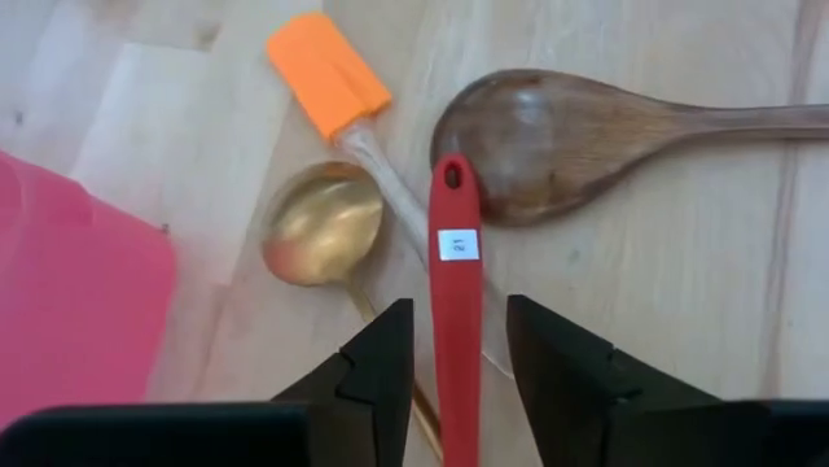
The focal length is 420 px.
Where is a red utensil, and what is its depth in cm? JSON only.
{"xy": [456, 265], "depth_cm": 13.4}
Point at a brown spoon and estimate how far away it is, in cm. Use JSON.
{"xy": [553, 131], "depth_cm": 14.9}
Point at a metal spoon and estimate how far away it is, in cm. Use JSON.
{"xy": [327, 213], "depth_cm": 16.2}
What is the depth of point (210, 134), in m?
0.188
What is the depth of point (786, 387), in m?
0.139
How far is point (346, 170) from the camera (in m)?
0.164
